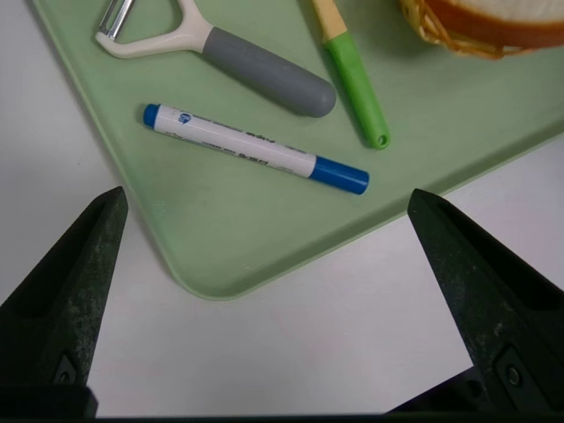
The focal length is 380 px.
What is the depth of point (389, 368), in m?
0.278
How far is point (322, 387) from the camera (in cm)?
27.4
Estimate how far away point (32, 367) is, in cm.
6.4
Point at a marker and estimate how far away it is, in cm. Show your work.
Location: (240, 144)
Edges: (142, 112), (368, 184)
Apparent size = √((368 - 142)² + (184 - 112)²) = 237 px
True size ≈ 14.7 cm
Depth = focal length · true size / apparent size = 380 · 14.7 / 237 = 23.6 cm
